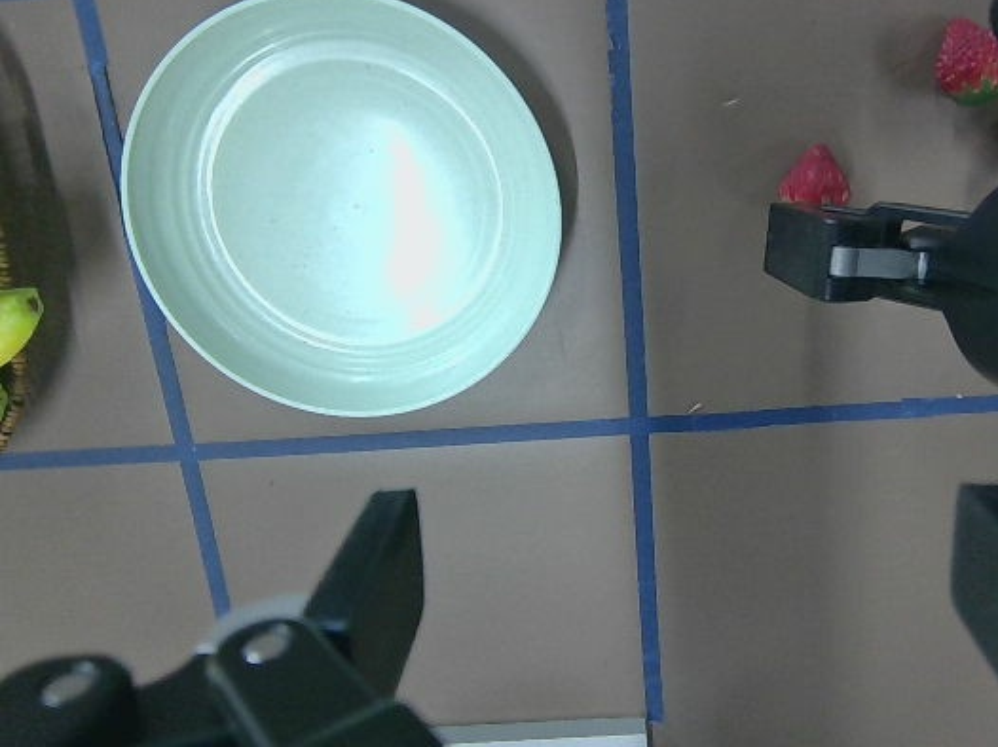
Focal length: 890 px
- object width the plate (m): 0.199
